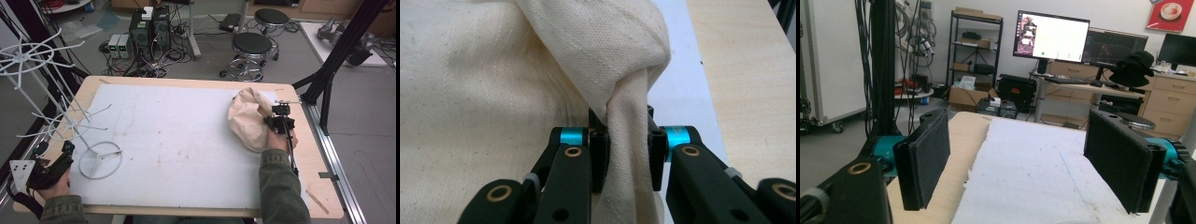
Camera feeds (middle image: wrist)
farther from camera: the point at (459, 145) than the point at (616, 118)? yes
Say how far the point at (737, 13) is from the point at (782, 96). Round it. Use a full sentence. The actual distance between the point at (737, 13) and the point at (782, 96) is close to 12 centimetres.
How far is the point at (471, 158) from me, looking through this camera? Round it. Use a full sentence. The camera is separated from the point at (471, 158) by 13 centimetres.
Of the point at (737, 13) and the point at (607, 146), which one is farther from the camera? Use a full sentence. Comparing the point at (737, 13) and the point at (607, 146), the more distant object is the point at (737, 13).
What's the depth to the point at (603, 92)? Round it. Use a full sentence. Relative to the camera, the point at (603, 92) sits at a depth of 8 centimetres.
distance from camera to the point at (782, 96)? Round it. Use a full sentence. The camera is separated from the point at (782, 96) by 20 centimetres.
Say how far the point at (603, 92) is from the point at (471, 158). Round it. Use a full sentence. A straight line from the point at (603, 92) to the point at (471, 158) would be 10 centimetres long.
